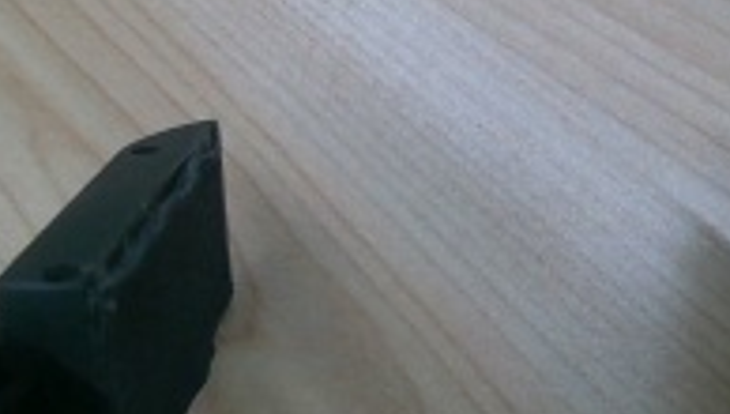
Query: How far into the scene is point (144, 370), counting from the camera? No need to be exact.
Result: 7 centimetres
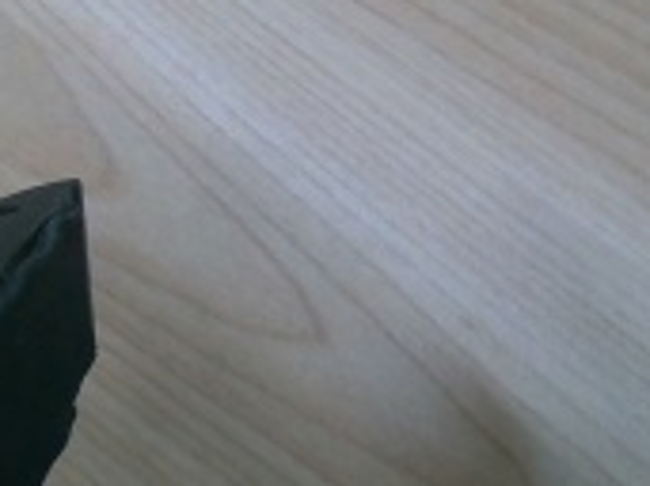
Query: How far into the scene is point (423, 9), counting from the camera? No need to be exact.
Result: 15 centimetres
